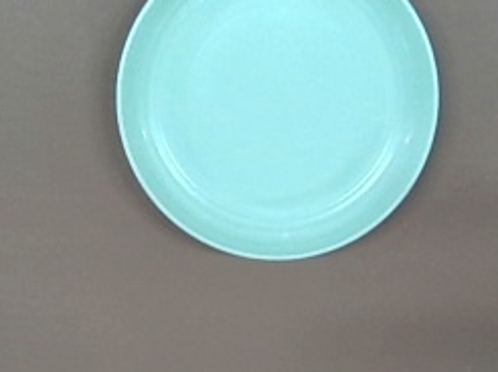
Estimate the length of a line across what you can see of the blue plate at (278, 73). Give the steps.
Real size ≈ 19.6 cm
Edges: (118, 98), (436, 98)
Size in pixels = 436 - 118 = 318 px
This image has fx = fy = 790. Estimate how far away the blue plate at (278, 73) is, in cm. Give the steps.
Depth = focal length * real size / size in pixels = 790 * 19.6 / 318 = 48.7 cm
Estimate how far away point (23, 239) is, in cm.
53.4
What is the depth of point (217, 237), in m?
0.514
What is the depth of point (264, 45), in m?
0.491
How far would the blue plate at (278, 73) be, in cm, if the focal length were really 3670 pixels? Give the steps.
Depth = focal length * real size / size in pixels = 3670 * 19.6 / 318 = 226.2 cm
